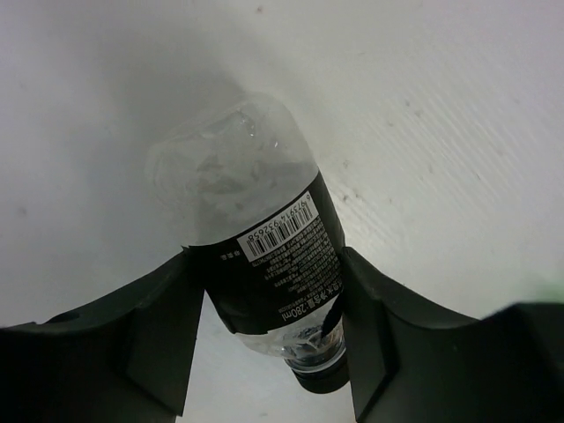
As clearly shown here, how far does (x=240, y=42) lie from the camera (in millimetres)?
167

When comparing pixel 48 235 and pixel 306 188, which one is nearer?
pixel 306 188

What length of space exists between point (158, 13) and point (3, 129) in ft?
0.298

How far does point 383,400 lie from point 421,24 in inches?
7.06

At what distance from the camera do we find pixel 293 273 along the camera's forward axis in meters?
0.121

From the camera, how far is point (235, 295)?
12.4 cm

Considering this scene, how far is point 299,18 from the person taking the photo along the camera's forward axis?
0.554 ft

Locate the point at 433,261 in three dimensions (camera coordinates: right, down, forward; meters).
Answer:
(0.087, 0.026, 0.201)

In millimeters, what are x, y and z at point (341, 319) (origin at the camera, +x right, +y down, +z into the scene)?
(23, 41, 136)

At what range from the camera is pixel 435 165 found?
0.191 meters

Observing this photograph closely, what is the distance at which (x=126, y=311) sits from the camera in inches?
3.14

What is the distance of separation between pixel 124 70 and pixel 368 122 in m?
0.124

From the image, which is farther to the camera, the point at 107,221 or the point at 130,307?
the point at 107,221

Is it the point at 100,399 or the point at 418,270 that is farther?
the point at 418,270

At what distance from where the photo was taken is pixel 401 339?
65 mm

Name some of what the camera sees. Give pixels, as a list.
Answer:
- clear bottle [220, 167]

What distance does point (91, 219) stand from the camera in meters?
0.173

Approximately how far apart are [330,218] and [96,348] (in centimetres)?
9.1
